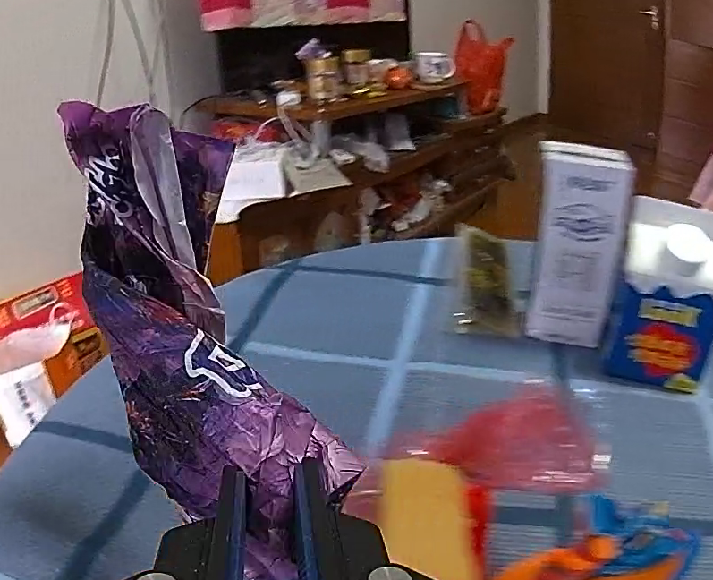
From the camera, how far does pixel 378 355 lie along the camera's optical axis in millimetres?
352

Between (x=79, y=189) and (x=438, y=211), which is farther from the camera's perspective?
(x=438, y=211)

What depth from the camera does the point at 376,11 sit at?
1.763 m

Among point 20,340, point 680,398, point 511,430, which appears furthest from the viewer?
point 20,340

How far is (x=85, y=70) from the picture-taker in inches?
48.73

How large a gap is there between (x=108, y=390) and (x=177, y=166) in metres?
0.218

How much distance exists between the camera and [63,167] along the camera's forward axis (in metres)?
1.270

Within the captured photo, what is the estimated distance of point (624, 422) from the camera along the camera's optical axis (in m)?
0.295

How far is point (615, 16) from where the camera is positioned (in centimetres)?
310.4

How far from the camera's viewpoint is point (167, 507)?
239 mm

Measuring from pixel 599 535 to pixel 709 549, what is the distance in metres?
0.123

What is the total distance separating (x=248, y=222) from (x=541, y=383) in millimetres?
967

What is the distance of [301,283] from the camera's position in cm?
42.0

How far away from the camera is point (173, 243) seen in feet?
0.463

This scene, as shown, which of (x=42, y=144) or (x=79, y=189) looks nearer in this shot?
(x=42, y=144)

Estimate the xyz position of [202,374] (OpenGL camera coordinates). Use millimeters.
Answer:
(-35, -19, -123)

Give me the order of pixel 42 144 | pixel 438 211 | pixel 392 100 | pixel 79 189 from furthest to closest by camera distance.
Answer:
pixel 438 211 → pixel 392 100 → pixel 79 189 → pixel 42 144

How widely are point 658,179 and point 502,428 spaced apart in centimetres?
330.0

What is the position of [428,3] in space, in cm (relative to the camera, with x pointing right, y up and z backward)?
(39.3, 137.0, -239.0)

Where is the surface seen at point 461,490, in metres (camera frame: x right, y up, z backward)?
(0.039, -0.069, -0.183)

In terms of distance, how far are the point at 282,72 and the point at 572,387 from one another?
1.474 meters

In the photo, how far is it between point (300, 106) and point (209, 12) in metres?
0.343

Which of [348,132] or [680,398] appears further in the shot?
[348,132]
